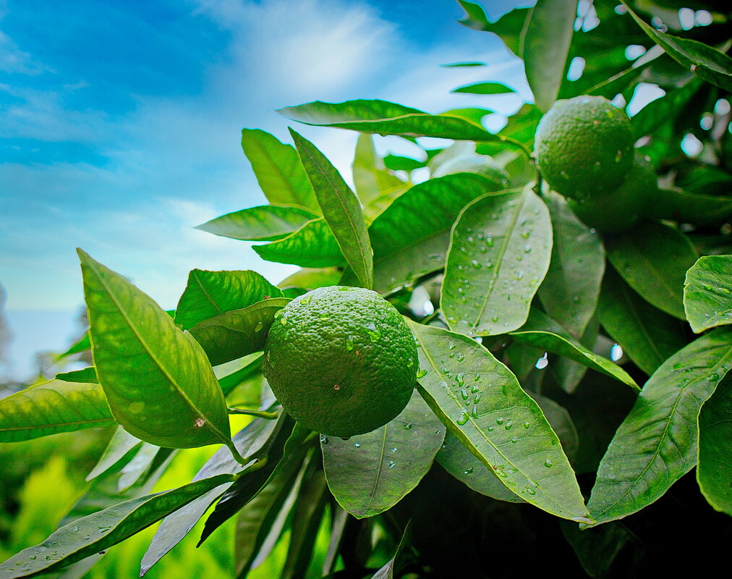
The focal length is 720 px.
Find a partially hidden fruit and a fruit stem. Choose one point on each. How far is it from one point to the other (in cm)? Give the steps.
Partially hidden fruit: at (341, 361), depth ≈ 25.1 cm
Fruit stem: at (255, 413), depth ≈ 30.2 cm
Difference in the image plane ≈ 4.7 cm
Depth difference = 30.2 − 25.1 = 5.1 cm
Straight-line distance = √(difference in the image plane² + depth difference²) = √(4.7² + 5.1²) = 6.9 cm
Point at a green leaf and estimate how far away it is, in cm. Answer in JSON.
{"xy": [387, 120], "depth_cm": 34.6}
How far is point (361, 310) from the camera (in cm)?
26.3
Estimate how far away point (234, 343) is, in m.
0.27
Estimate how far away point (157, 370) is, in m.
0.24
